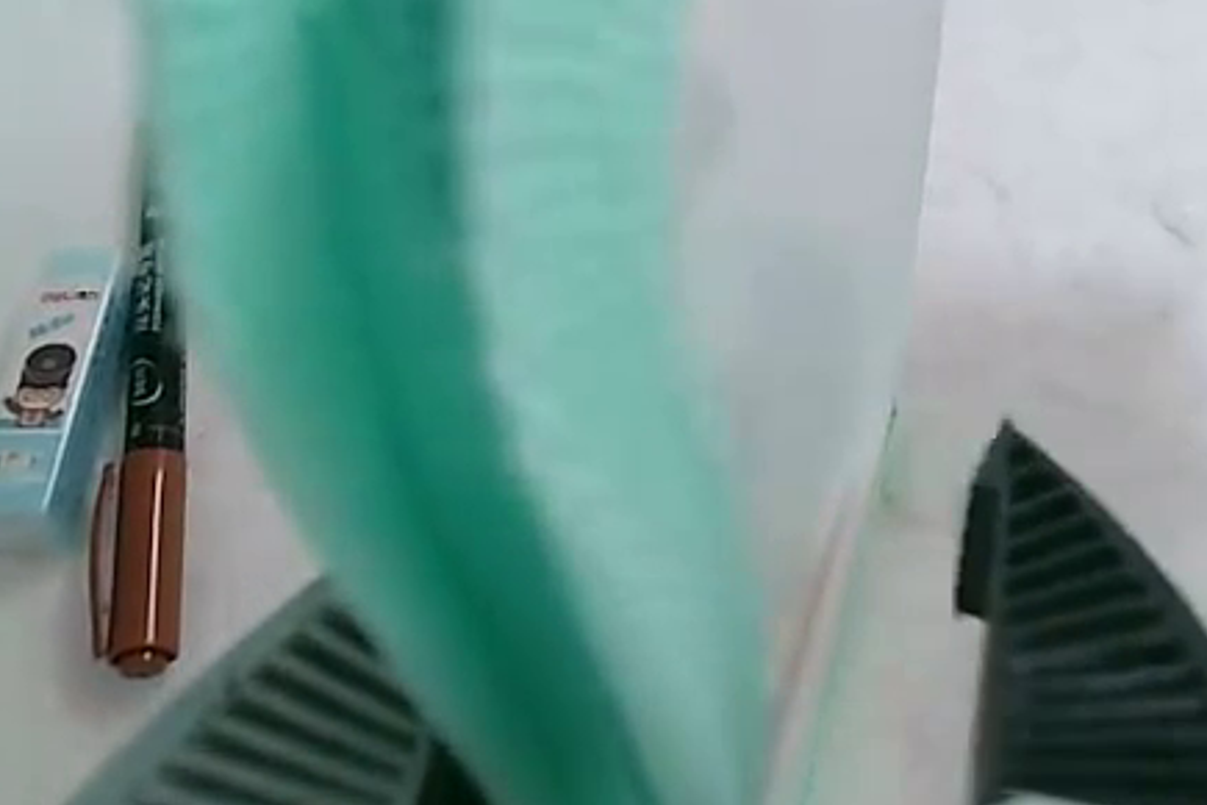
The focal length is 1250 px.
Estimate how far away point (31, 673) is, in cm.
22.6
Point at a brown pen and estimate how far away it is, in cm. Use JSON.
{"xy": [137, 620], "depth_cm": 22.4}
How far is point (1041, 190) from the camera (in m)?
0.31
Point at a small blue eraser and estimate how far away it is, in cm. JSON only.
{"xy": [51, 403], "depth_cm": 24.4}
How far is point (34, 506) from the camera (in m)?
0.23
